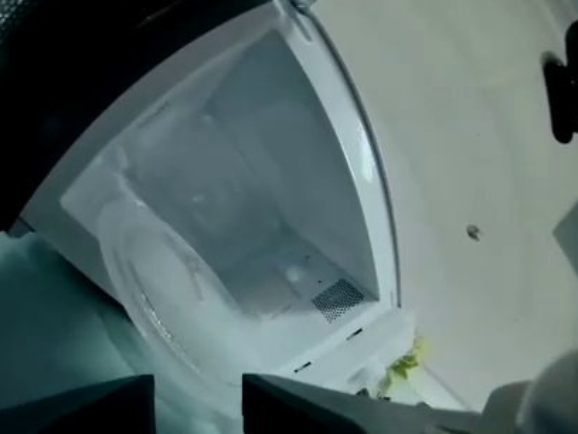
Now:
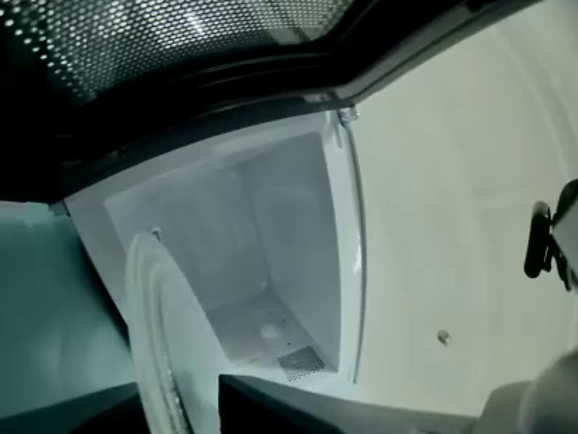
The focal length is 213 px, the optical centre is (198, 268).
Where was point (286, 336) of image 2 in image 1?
[315, 274]
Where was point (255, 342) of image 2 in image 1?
[284, 288]
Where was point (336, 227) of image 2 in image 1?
[336, 134]
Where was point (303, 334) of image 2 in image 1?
[332, 266]
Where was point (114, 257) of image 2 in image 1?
[96, 255]
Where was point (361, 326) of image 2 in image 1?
[394, 241]
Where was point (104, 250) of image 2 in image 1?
[83, 251]
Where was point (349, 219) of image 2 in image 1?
[347, 120]
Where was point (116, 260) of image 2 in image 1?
[100, 257]
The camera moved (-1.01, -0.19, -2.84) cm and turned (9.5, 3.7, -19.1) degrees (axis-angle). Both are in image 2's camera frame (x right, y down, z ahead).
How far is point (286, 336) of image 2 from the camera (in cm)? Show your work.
In image 1: (315, 274)
Lens distortion: too large to triangulate
Depth ≈ 32.1 cm
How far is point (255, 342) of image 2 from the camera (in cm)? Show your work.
In image 1: (284, 288)
Lens distortion: small
With the camera's turn undone = (284, 288) rotated by (-9.5, -3.7, 19.1) degrees = (254, 349)
Shift in y = 349 − 342 = 7 px, too small to triangulate
Depth ≈ 33.7 cm
